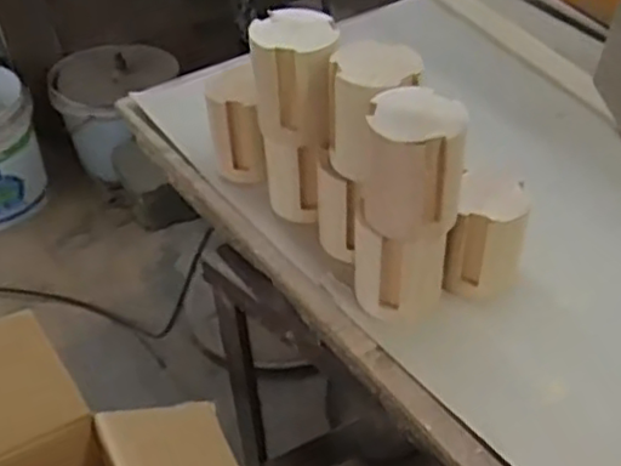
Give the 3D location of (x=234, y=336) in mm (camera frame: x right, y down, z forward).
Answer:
(-83, 116, 884)

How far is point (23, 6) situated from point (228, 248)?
4.004ft

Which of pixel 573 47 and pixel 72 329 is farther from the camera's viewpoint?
pixel 72 329

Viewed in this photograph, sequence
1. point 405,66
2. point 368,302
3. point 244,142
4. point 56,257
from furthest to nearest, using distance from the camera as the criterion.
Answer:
point 56,257 → point 244,142 → point 368,302 → point 405,66

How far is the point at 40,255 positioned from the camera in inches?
69.53

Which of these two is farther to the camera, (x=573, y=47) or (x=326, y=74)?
(x=573, y=47)

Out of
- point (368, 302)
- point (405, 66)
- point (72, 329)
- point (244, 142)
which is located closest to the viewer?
point (405, 66)

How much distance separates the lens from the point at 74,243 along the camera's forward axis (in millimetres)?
1780

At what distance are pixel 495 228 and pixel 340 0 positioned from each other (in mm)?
1657

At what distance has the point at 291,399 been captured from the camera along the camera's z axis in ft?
4.57

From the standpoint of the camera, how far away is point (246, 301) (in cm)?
80.6

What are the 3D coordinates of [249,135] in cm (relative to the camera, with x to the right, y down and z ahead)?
(-6.0, -9.7, 78.8)

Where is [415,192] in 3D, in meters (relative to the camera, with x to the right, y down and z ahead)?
(0.081, -0.031, 0.591)

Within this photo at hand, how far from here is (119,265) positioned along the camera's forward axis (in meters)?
1.72

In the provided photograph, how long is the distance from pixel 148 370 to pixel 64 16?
0.86 meters

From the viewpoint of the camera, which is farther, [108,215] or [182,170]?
[108,215]

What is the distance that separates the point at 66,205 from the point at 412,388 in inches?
53.91

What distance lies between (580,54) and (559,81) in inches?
3.76

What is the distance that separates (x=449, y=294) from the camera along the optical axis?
701 mm

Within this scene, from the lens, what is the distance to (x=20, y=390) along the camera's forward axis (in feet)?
2.43

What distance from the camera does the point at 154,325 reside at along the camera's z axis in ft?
5.17

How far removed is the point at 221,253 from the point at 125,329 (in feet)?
2.73

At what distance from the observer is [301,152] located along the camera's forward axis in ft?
2.37
